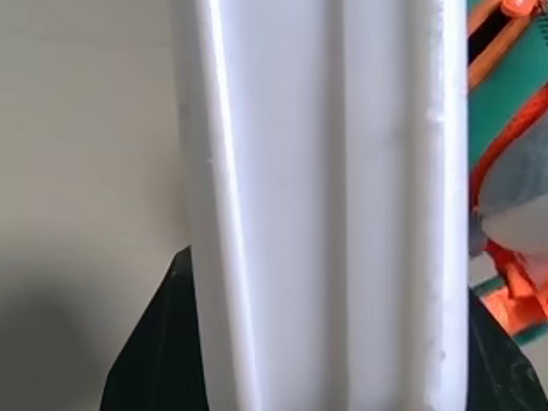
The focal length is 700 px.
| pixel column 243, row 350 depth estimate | 0.073 m |
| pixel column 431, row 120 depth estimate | 0.070 m |
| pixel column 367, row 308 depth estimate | 0.074 m |
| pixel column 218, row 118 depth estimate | 0.067 m |
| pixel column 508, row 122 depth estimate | 0.354 m |
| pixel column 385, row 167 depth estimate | 0.071 m |
